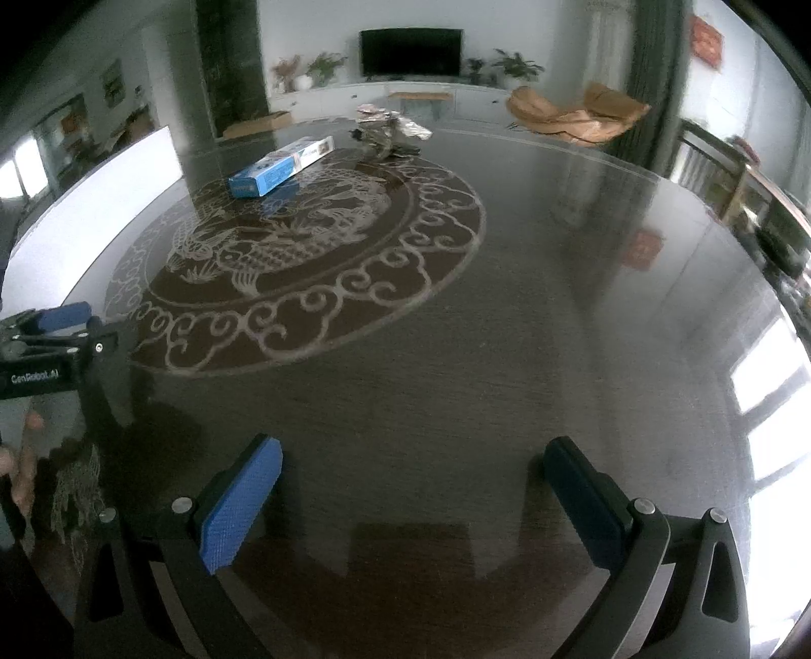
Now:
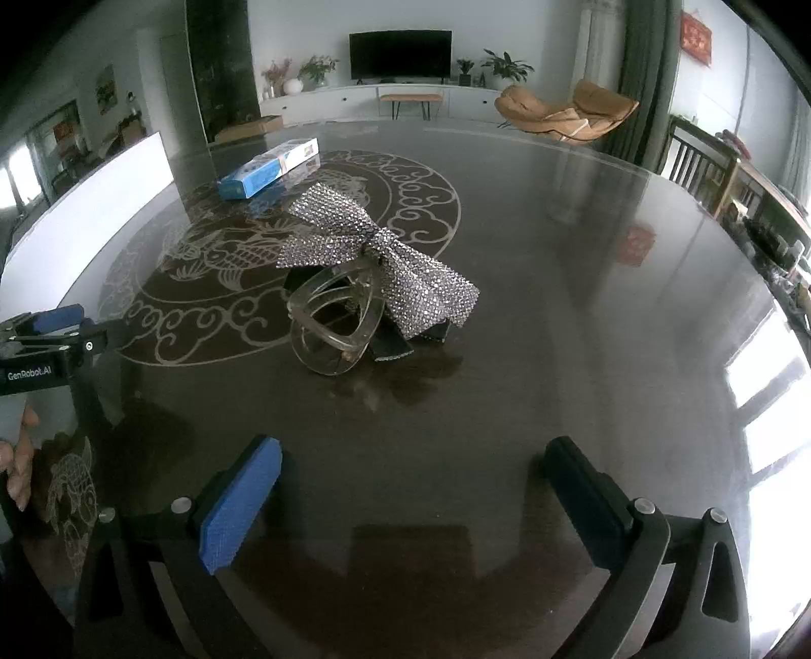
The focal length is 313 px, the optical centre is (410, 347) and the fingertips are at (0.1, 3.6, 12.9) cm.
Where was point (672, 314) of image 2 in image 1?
[677, 318]
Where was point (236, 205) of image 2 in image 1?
[249, 203]
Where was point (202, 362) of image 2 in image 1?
[216, 370]
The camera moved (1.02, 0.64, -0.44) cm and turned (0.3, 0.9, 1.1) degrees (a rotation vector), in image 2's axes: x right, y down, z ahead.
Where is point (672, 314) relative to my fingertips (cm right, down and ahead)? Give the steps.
In image 1: (677, 318)
Lens distortion: too large to triangulate
Depth ≈ 15.2 cm
Right of the camera ≈ 17.4 cm
Down from the camera ≈ -2.3 cm
Offset = (right, down, depth) - fingertips = (17.4, -2.3, 15.2) - (0.1, 3.6, 12.9) = (17.3, -5.9, 2.3) cm
Is that point where the fingertips would close? no
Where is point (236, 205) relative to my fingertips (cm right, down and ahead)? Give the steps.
In image 1: (249, 203)
Lens distortion: too large to triangulate
Depth ≈ 23.4 cm
Right of the camera ≈ -16.1 cm
Down from the camera ≈ -13.2 cm
Offset = (right, down, depth) - fingertips = (-16.1, -13.2, 23.4) - (0.1, 3.6, 12.9) = (-16.2, -16.8, 10.5) cm
Is that point where the fingertips would close? no
